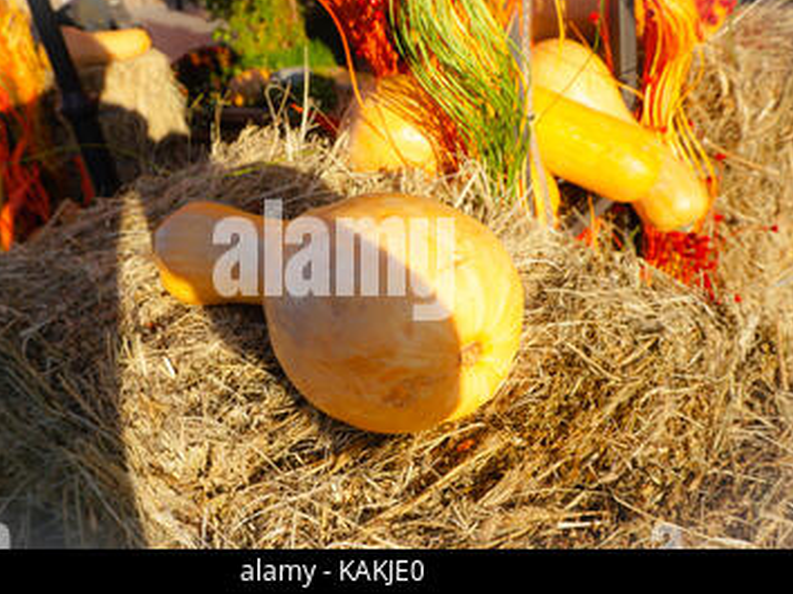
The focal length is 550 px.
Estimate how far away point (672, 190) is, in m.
2.008
